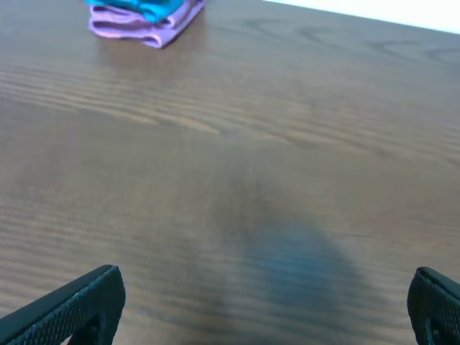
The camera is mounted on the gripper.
What's the distance from the claw tips to the purple cloth at (115, 23)? Use centimetres.
41.1 cm
